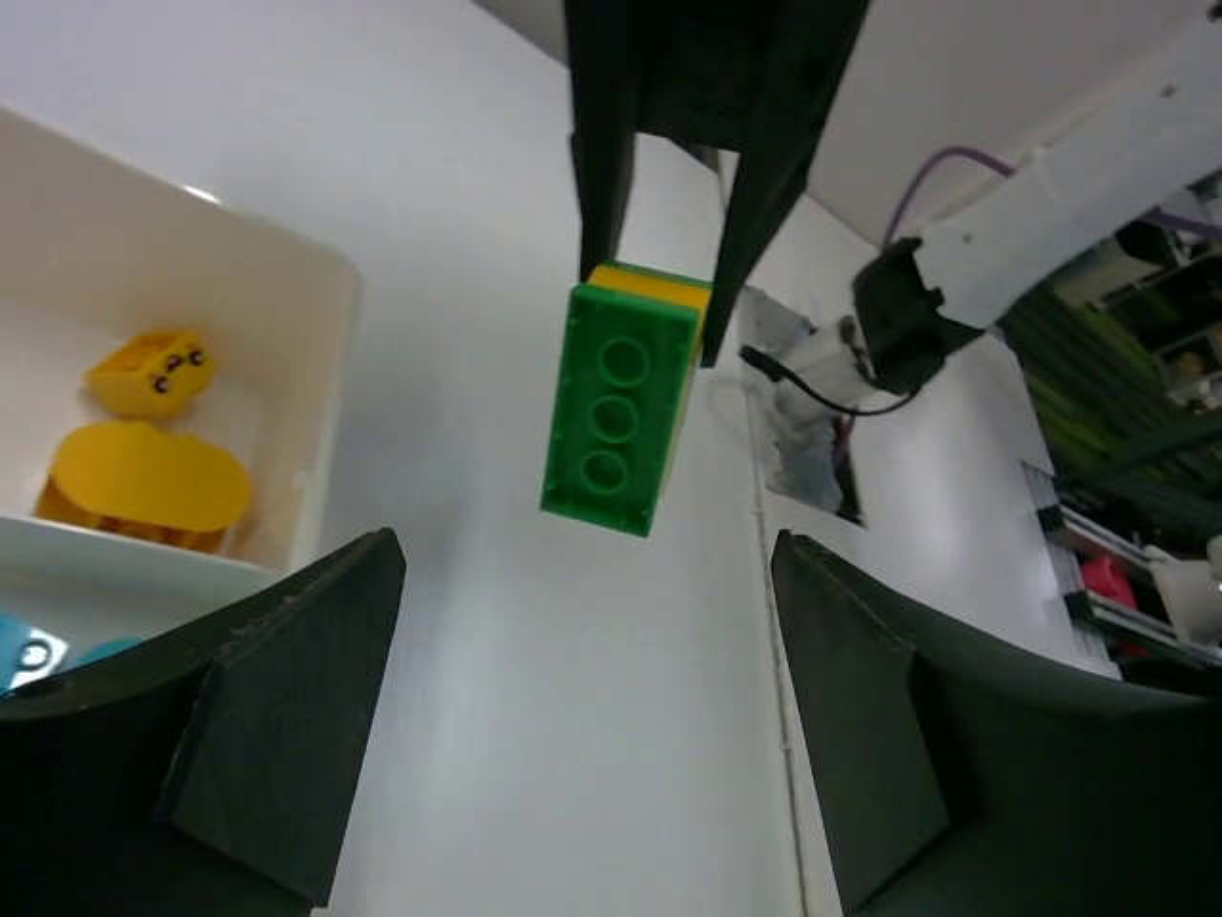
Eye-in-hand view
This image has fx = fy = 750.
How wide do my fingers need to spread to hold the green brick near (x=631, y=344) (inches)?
1.2 in

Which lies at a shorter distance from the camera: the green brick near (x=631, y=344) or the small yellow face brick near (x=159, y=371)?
the green brick

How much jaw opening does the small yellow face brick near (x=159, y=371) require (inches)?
1.7 in

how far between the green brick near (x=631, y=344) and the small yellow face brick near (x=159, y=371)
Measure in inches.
8.1 in

